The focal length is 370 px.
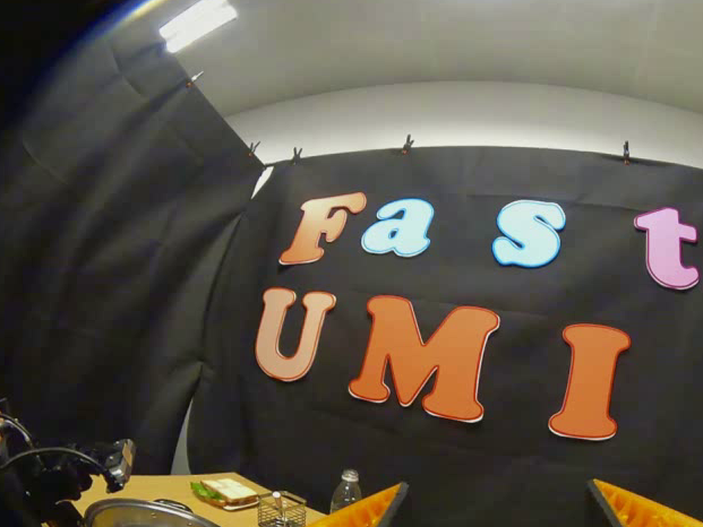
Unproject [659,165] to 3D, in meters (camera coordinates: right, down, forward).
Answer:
(0.785, -0.382, 0.757)

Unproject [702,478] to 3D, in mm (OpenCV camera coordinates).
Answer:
(683, 469, 371)

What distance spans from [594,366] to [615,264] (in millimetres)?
278

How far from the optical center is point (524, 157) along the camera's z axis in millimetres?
945

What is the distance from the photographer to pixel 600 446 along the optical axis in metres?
0.525

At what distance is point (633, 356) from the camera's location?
0.578 m

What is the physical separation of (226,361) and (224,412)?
0.587 ft

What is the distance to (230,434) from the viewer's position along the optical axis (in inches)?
40.44

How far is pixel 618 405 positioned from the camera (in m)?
0.546

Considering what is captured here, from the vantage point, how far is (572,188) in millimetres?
835

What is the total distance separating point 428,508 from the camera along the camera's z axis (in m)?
0.632

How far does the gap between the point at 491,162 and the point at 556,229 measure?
1.036 feet

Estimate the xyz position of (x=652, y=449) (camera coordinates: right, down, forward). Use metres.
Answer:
(0.578, 0.401, 0.465)

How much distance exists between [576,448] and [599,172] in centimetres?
80.1

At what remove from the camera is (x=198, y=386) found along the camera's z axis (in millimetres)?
1146

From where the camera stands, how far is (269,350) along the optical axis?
1.036 meters
